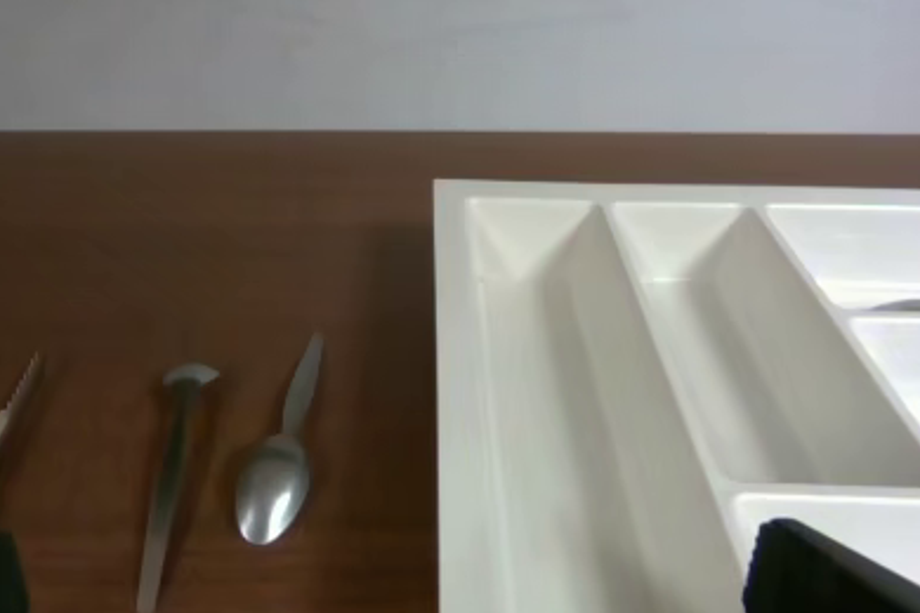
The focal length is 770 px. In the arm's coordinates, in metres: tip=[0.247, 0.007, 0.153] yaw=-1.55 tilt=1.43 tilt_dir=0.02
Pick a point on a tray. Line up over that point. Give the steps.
Tray: pixel (595, 460)
Going straight down, the gripper lands: below the image
Gap right in the image ≈ 0.092 m
Gap up in the image ≈ 0.174 m
Image right, in the arm's axes = (cos(yaw), sin(yaw)) = (cos(-1.55), sin(-1.55)) = (0.021, -1.000)
Image up, in the arm's axes = (-sin(yaw), cos(yaw)) = (1.000, 0.021)
Move = gap right × image right + gap up × image up = 0.092 × (0.021, -1.000) + 0.174 × (1.000, 0.021) = (0.176, -0.088) m
Target = tip + move = (0.247, 0.007) + (0.176, -0.088) = (0.423, -0.081) m
Distance to move = √(0.176² + (-0.088)²) = 0.197 m
Lined up to begin with (within 0.02 m)? 0.197 ≥ 0.02, so no
